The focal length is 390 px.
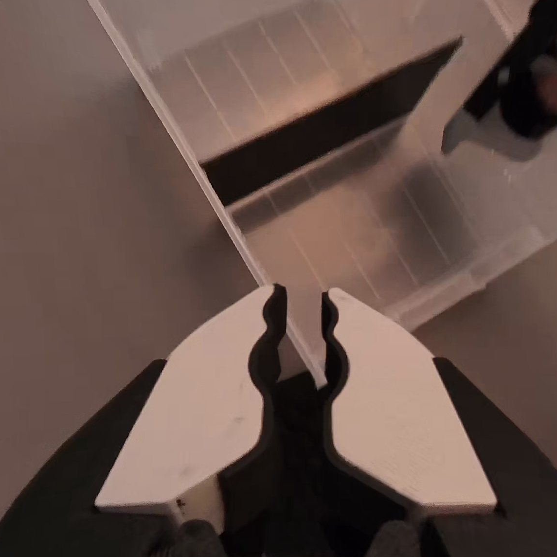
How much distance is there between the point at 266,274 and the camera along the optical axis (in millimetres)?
311

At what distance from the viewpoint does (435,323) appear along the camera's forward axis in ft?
1.02

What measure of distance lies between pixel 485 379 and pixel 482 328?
4.2cm

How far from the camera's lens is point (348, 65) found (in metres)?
0.36

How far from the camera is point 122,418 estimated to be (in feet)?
0.26

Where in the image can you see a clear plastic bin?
(344, 63)

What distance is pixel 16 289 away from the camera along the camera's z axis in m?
0.30

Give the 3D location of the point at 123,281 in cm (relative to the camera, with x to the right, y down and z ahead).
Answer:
(-11.4, 0.6, 30.5)

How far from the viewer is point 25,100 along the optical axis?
13.06 inches

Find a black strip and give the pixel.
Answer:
(334, 114)

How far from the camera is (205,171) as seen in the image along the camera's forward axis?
9.74 inches

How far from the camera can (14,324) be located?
29.5 cm

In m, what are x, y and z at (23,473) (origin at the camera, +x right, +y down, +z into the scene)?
(-0.175, 0.138, 0.272)
